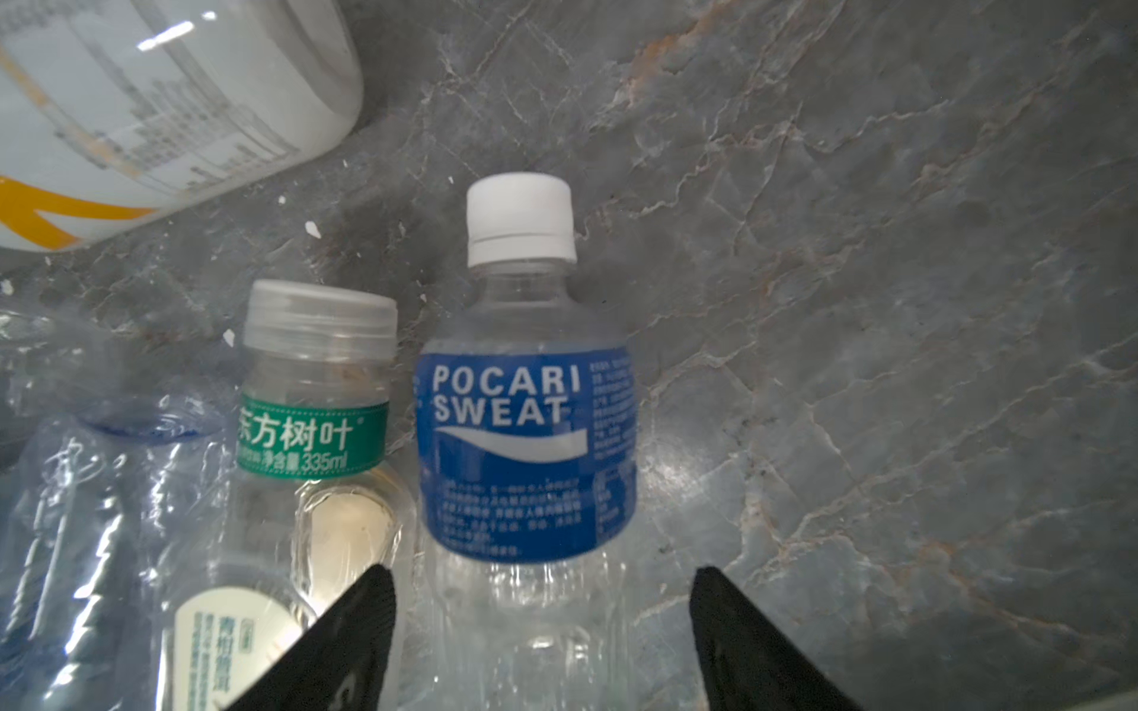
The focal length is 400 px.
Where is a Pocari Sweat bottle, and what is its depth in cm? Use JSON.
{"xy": [523, 376], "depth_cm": 9.1}
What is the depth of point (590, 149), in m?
0.146
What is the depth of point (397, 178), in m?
0.147
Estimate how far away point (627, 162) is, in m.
0.146
